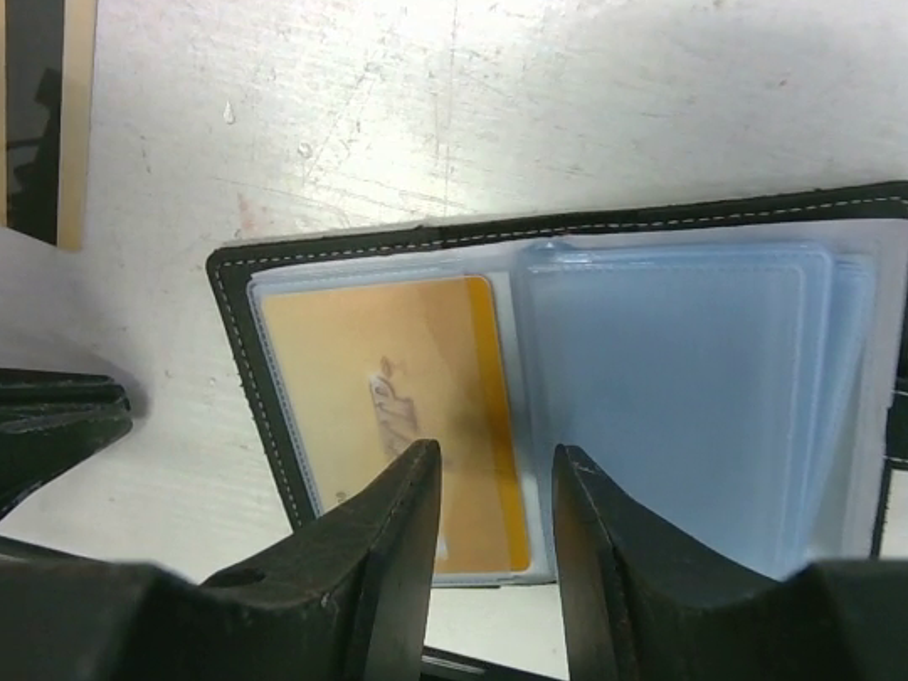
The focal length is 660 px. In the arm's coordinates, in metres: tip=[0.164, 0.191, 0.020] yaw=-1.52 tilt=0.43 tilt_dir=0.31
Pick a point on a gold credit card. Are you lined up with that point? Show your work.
Gold credit card: pixel (394, 365)
Where the gripper would land: (501, 425)
Error right in the image: about -0.026 m
Error up in the image: about 0.014 m
Image right, in the arm's axes = (cos(yaw), sin(yaw)) = (cos(-1.52), sin(-1.52)) = (0.051, -0.999)
Image up, in the arm's axes = (-sin(yaw), cos(yaw)) = (0.999, 0.051)
Move = error right * image right + error up * image up = -0.026 * (0.051, -0.999) + 0.014 * (0.999, 0.051) = (0.013, 0.027) m
Goal = tip + move = (0.164, 0.191) + (0.013, 0.027) = (0.177, 0.218) m
Length of the move = sqrt(0.013^2 + 0.027^2) = 0.030 m
Lined up (within 0.02 m)? 0.030 >= 0.02, so no
